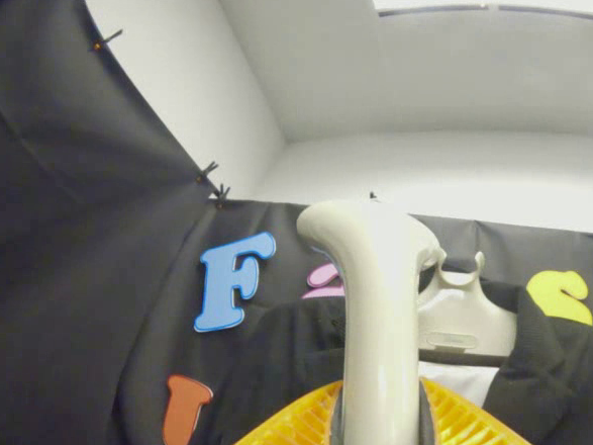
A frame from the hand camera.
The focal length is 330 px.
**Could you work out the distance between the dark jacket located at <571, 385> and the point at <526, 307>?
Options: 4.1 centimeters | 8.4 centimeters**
4.1 centimeters

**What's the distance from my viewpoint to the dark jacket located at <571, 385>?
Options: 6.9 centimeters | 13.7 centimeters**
6.9 centimeters

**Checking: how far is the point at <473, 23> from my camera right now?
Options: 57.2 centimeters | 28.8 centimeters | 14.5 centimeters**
57.2 centimeters

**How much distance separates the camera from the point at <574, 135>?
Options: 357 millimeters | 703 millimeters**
703 millimeters

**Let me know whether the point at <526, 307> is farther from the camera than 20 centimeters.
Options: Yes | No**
No

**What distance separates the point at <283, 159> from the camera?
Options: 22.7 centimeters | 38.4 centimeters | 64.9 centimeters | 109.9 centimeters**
109.9 centimeters

